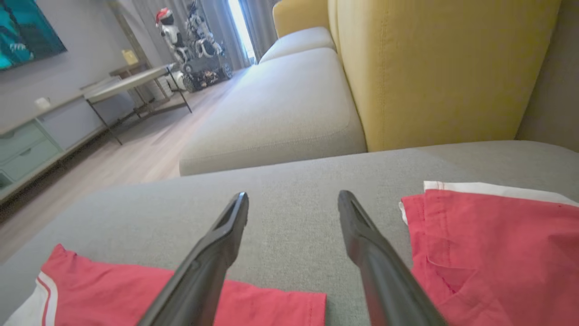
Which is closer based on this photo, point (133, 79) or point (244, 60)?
point (133, 79)

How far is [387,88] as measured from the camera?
1.430 ft

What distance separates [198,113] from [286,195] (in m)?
2.127

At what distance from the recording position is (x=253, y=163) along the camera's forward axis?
1.999ft

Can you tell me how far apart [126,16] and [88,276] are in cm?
377.4

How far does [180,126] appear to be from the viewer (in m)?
2.002

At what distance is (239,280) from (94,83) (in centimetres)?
302.3

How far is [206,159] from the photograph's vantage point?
639mm

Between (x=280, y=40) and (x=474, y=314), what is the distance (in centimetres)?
250.4

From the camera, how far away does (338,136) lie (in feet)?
1.889

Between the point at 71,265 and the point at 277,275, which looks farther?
the point at 71,265

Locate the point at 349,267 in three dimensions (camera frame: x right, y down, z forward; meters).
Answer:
(0.062, 0.090, 0.230)

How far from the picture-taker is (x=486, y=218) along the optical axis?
19.2 centimetres

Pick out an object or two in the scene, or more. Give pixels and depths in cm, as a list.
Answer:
- garment [263,305]: 21.1 cm

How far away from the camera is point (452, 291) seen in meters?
0.161

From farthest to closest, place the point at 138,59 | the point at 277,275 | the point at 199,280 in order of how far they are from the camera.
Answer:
1. the point at 138,59
2. the point at 277,275
3. the point at 199,280

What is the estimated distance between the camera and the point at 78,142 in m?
1.935

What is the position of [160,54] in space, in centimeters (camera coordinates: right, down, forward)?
(-197.5, -191.5, 331.8)
